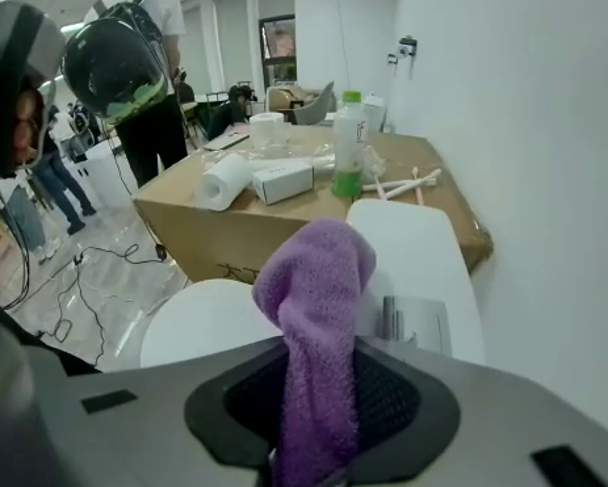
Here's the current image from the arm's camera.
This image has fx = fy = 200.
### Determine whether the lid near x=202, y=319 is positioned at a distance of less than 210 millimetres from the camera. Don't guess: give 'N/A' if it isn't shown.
No

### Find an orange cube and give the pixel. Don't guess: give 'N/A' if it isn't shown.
N/A

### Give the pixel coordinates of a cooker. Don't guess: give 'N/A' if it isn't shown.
N/A

